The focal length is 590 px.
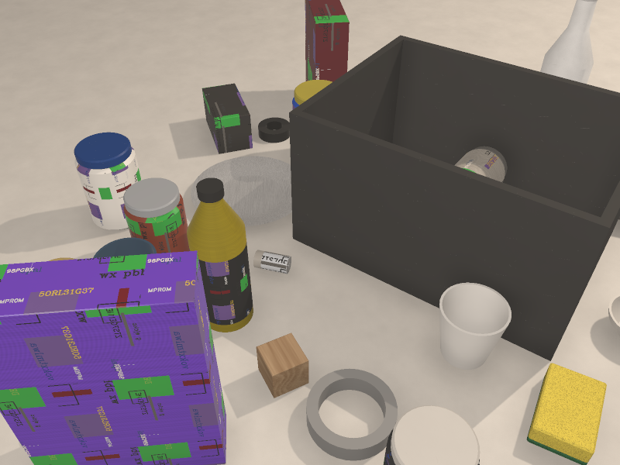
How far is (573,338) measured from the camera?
758 mm

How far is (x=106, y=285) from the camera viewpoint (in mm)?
472

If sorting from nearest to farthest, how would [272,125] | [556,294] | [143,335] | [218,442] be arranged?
[143,335]
[218,442]
[556,294]
[272,125]

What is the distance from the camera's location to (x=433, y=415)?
1.701 ft

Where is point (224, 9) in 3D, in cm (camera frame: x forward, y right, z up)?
(161.6, -23.6, 61.5)

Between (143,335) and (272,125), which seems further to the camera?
(272,125)

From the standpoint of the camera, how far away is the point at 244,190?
99.1 cm

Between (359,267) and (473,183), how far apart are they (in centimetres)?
24.9

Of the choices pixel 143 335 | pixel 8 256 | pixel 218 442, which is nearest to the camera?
pixel 143 335

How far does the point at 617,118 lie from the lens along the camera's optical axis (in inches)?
31.74

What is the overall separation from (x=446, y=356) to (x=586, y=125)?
39.6 cm

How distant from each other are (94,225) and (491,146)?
647mm

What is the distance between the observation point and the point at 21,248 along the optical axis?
0.889 metres

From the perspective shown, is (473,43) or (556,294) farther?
(473,43)

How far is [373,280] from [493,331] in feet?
0.605

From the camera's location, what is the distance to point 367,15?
158.4 cm

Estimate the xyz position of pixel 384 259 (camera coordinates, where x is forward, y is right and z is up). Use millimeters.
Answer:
(808, 102, -37)

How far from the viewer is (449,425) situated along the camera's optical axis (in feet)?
1.676

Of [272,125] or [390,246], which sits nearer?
[390,246]

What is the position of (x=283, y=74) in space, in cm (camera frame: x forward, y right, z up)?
(132.0, -6.0, 35.6)

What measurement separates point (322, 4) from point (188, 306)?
2.575 ft

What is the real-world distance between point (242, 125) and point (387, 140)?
263 millimetres

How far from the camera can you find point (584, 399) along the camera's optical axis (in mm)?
656
